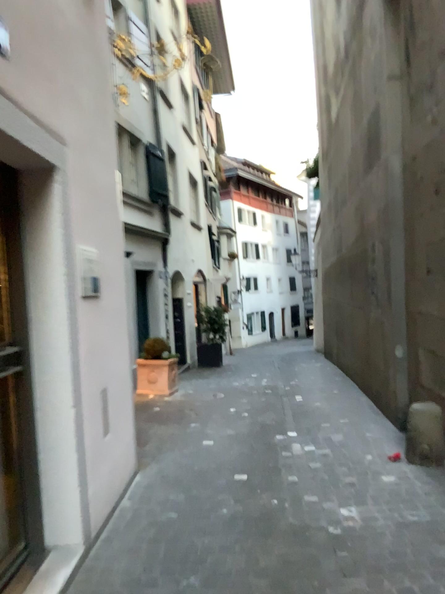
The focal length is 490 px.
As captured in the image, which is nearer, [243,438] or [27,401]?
[27,401]

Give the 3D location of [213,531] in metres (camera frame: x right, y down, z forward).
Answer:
(-0.05, 1.42, 2.93)

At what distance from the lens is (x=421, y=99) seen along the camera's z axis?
430 centimetres

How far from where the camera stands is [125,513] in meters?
3.22

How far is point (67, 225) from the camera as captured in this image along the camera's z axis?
8.86ft

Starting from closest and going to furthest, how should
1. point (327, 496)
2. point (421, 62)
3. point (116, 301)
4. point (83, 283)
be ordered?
1. point (83, 283)
2. point (327, 496)
3. point (116, 301)
4. point (421, 62)

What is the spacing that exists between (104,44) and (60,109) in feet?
5.17

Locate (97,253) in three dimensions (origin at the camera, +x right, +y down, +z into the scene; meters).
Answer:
(-0.81, -0.25, 3.23)

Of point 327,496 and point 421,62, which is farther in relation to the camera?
point 421,62

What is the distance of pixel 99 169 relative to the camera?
3445mm

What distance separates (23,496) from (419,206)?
3825 millimetres

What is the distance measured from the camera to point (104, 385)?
3.35 meters

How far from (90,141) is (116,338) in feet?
4.63

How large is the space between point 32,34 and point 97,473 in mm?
2419

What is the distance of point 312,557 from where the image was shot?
2.61m

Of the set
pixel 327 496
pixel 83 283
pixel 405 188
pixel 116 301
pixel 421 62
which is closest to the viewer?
pixel 83 283

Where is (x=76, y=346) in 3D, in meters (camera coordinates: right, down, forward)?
(-0.80, 0.31, 2.73)

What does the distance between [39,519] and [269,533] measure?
1.29m

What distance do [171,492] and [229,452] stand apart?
3.32 ft

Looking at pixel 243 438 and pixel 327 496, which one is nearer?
pixel 327 496

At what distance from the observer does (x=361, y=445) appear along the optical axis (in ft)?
14.8

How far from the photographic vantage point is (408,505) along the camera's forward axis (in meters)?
3.19

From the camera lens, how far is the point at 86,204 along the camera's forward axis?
3.05m
